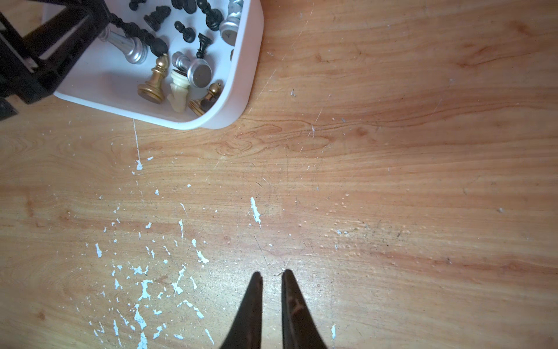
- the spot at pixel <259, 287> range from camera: 83 millimeters
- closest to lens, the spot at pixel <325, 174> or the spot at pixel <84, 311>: the spot at pixel <325, 174>
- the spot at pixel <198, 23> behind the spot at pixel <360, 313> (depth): 41 millimeters
